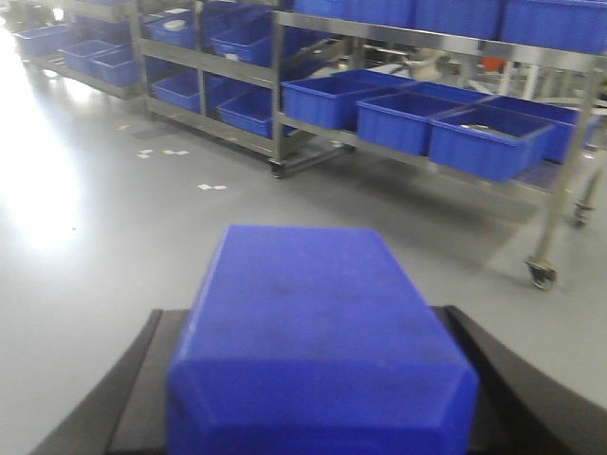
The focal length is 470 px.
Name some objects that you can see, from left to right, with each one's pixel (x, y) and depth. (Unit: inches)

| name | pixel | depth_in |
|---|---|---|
| blue plastic bin | [187, 37] | 115.2 |
| metal shelving rack | [277, 148] | 102.3 |
| blue plastic bin | [331, 101] | 85.9 |
| blue plastic bin | [486, 155] | 68.9 |
| metal shelving rack | [549, 183] | 70.9 |
| blue plastic bin | [580, 26] | 59.1 |

